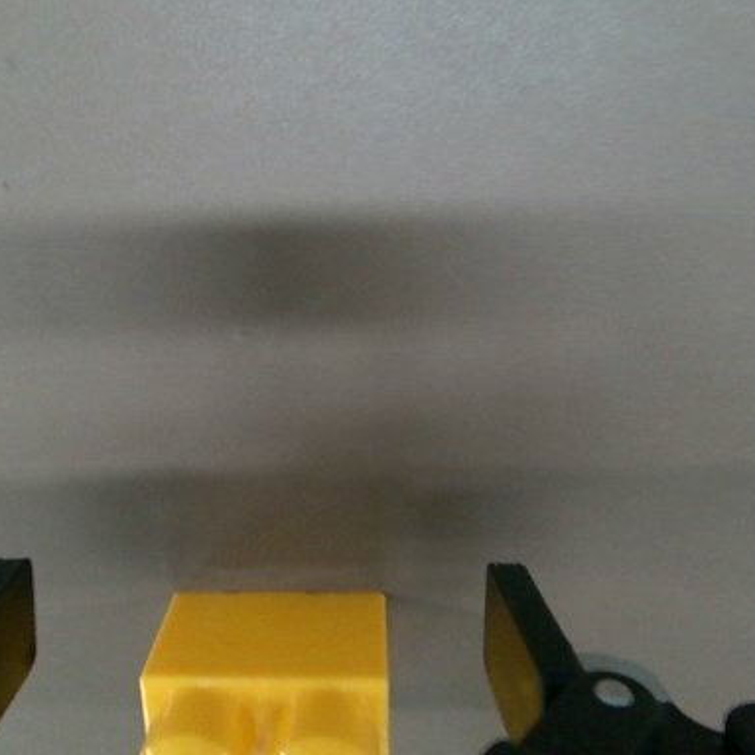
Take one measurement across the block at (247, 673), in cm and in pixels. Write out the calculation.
Physical size ≈ 6.1 cm
Opposite edges: (142, 673), (389, 673)
Apparent size = 389 − 142 = 247 px
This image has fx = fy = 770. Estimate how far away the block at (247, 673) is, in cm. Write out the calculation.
Distance = focal length × physical size ÷ apparent size = 770 × 6.1 ÷ 247 = 19.0 cm
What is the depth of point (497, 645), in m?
0.140
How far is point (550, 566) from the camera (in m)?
0.216
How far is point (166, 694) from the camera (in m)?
0.187
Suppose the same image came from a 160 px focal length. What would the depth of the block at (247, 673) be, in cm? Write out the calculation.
Distance = focal length × physical size ÷ apparent size = 160 × 6.1 ÷ 247 = 4.0 cm
